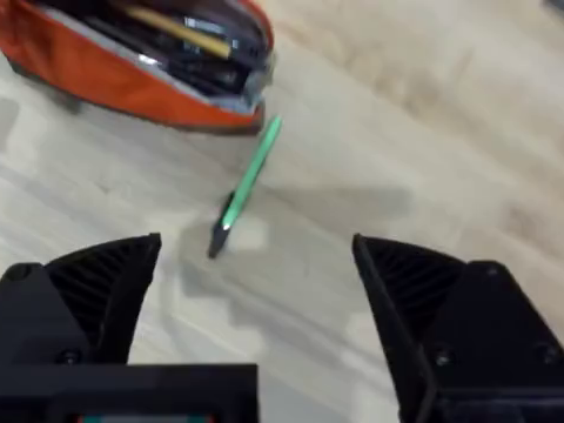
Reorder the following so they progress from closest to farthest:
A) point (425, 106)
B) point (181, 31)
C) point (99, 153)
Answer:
1. point (181, 31)
2. point (99, 153)
3. point (425, 106)

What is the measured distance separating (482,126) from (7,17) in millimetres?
412

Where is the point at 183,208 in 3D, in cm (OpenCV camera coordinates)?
(-9.2, -0.3, 39.4)

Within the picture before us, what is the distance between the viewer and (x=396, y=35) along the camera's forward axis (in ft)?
1.35

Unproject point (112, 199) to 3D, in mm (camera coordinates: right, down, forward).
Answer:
(-157, -11, 386)

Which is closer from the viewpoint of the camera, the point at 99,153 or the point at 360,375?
the point at 99,153

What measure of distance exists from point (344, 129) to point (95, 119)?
23.1 centimetres

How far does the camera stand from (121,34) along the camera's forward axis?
348 millimetres

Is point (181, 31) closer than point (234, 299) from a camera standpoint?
Yes

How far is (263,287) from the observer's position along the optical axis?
0.41 meters

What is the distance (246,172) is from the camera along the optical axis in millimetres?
397

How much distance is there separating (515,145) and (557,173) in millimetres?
51

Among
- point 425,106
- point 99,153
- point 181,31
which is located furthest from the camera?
point 425,106

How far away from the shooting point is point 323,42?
404 mm

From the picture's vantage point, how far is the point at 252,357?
408 millimetres

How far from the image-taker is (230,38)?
35.2 cm

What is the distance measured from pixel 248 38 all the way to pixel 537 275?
354mm

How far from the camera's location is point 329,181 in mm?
409

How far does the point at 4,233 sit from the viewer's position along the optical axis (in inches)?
14.82

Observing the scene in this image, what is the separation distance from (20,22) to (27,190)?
0.15 meters

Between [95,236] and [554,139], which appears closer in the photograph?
[95,236]

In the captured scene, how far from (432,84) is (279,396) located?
33.2 centimetres

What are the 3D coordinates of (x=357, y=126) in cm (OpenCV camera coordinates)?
(7.1, -8.1, 41.0)
